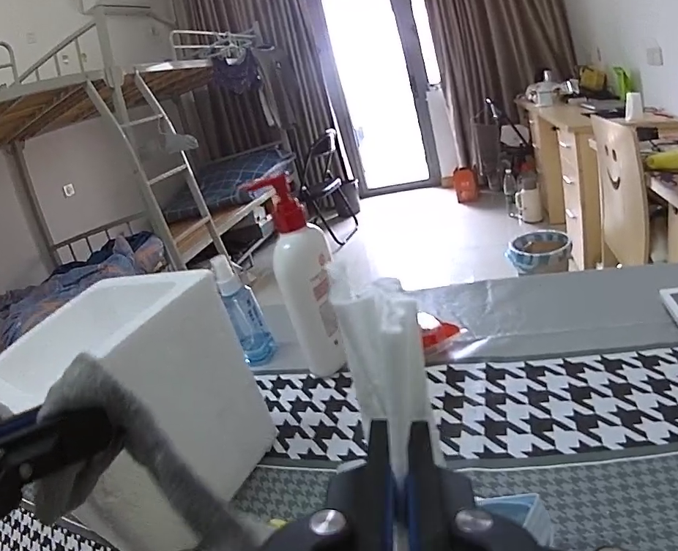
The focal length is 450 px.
> Tell which is farther away: the surface at <252, 443> or the surface at <377, 162>. Answer in a sentence.
Given the surface at <252, 443> and the surface at <377, 162>, the farther one from the lens is the surface at <377, 162>.
> Tell which is farther away: the surface at <130, 530> or the houndstooth tablecloth located at <579, 404>. Answer in a sentence.
Given the surface at <130, 530> and the houndstooth tablecloth located at <579, 404>, the farther one from the lens is the houndstooth tablecloth located at <579, 404>.
> Tell which is farther away: the surface at <198, 246> or the foam box located at <157, 354>. Answer in a sentence.
Given the surface at <198, 246> and the foam box located at <157, 354>, the farther one from the lens is the surface at <198, 246>.
> What is the depth value of the surface at <326, 66>? Round it. Answer in a sentence.
The z-distance from the camera to the surface at <326, 66> is 3.7 m.
> How far off is the surface at <318, 81> from whoever took this picture? Round it. Answer in a sentence.
The surface at <318, 81> appears at a camera distance of 3.7 m.
> need distance the houndstooth tablecloth located at <579, 404> to the surface at <318, 81>
Round it. Answer in a sentence.
The houndstooth tablecloth located at <579, 404> and the surface at <318, 81> are 3.8 m apart.
